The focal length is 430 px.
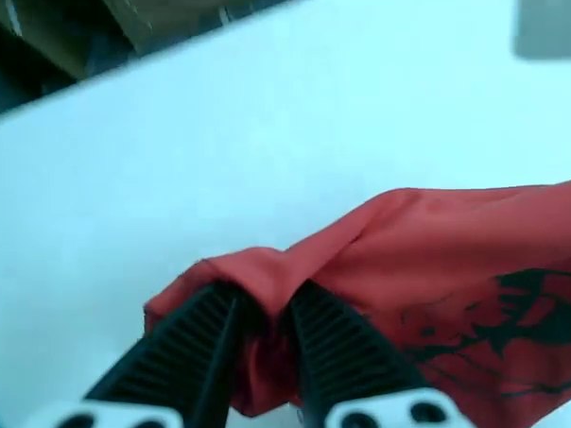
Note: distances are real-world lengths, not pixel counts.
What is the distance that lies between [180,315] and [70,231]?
31.9 cm

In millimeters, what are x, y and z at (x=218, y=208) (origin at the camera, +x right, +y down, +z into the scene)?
(-58, -5, 369)

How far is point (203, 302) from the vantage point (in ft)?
0.37

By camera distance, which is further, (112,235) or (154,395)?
(112,235)

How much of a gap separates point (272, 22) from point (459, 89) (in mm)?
186

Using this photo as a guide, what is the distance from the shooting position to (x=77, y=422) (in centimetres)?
7.3

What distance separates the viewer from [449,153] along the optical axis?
357 mm

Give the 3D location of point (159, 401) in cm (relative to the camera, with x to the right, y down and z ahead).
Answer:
(-2.4, 3.6, 8.2)

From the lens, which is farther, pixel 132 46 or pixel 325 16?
pixel 132 46

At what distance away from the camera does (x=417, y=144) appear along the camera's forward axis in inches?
14.31

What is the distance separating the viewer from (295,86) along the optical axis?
0.39 meters

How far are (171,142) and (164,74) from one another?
7.5cm

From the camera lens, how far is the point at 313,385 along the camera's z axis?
8.6cm

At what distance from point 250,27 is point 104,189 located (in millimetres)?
207

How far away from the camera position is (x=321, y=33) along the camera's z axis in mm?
404

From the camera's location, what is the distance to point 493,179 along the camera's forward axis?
1.138 ft

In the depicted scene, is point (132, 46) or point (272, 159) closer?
point (272, 159)
